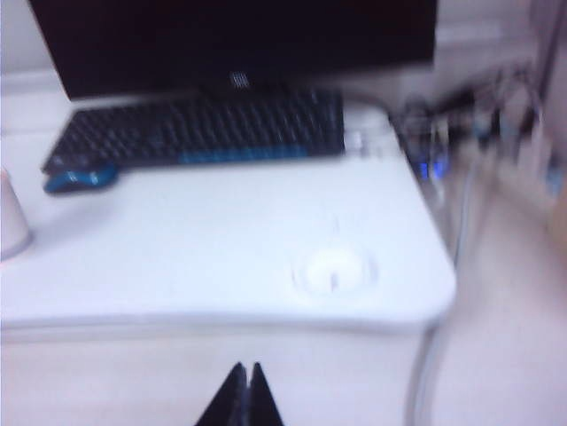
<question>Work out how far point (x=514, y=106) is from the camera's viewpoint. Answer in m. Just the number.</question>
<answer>0.61</answer>
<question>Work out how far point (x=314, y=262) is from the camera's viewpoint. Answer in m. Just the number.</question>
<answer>0.38</answer>
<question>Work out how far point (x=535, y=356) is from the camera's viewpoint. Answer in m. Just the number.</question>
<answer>0.34</answer>
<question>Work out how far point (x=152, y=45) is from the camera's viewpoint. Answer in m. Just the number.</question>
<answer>0.57</answer>
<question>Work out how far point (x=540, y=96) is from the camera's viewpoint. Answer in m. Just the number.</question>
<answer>0.60</answer>
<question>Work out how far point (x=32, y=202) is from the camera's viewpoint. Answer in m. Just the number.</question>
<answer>0.54</answer>
